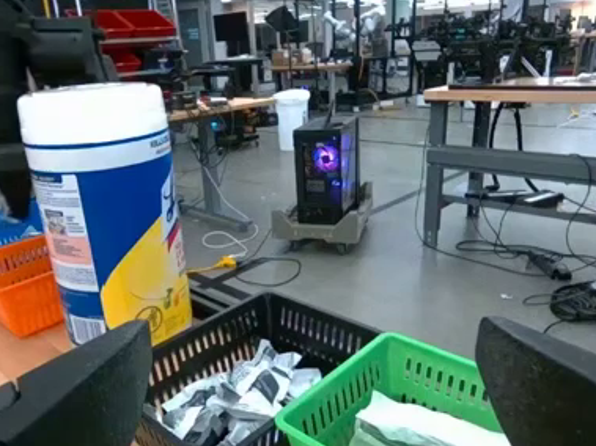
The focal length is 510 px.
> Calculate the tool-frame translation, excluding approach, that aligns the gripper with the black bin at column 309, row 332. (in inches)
0.8 inches right; 5.3 inches down
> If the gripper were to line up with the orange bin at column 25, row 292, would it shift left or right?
left
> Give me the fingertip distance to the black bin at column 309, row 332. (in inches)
10.7 inches
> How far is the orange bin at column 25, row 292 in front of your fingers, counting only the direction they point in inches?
12.1 inches
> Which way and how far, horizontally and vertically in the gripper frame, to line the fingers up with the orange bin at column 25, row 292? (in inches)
8.7 inches left; 5.3 inches down
